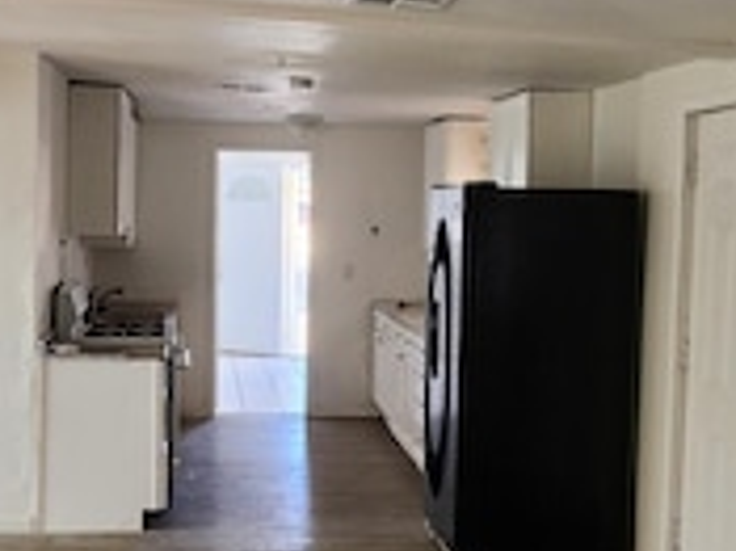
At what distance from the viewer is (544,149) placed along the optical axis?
219 inches

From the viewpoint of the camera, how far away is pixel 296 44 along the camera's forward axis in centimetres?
441

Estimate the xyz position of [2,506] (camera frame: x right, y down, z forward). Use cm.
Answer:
(-169, 106, 519)

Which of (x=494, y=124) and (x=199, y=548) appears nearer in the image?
(x=199, y=548)

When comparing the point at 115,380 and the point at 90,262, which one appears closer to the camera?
the point at 115,380

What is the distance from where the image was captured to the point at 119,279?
8299 millimetres

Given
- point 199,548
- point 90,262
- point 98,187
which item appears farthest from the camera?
point 90,262

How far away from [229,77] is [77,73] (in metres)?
0.80

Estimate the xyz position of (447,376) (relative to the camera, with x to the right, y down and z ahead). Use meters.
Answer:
(0.34, 0.45, 5.09)

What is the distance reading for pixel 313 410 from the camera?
28.2 ft

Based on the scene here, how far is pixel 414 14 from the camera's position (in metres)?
3.64

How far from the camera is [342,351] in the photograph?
8708 millimetres

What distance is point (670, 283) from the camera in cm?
471

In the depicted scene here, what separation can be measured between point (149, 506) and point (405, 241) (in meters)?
3.91

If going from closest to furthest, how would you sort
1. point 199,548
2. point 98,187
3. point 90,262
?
point 199,548, point 98,187, point 90,262

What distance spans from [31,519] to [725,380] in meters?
3.07

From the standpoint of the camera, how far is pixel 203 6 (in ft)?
11.7

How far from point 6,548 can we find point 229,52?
7.76ft

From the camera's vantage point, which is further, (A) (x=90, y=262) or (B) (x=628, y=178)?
(A) (x=90, y=262)

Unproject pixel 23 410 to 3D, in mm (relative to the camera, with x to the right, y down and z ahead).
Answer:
(-1574, 614, 5155)

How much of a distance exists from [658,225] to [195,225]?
4292 mm

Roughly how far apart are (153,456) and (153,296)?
3.17 meters

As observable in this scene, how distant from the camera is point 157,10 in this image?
362cm
